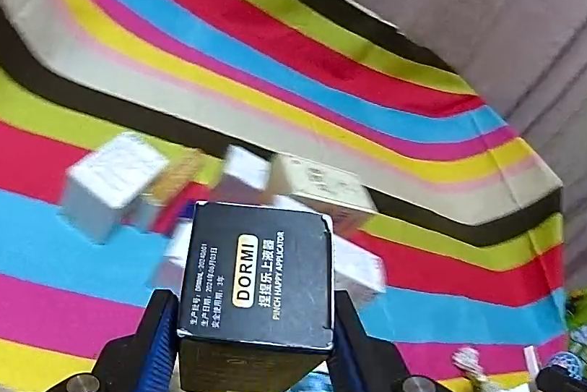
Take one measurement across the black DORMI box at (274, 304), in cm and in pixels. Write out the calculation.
True span ≈ 3.6 cm
Edge pixels: (181, 295), (332, 310)
Apparent span = sqrt((332 - 181)^2 + (310 - 295)^2) = 152 px
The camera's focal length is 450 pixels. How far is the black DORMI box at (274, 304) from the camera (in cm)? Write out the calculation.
Distance = focal length * true span / apparent span = 450 * 3.6 / 152 = 10.7 cm
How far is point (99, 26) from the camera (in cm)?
44.4
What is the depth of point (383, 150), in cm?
64.9
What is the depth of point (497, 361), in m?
0.418
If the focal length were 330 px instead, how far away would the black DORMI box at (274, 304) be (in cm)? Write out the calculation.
Distance = focal length * true span / apparent span = 330 * 3.6 / 152 = 7.8 cm
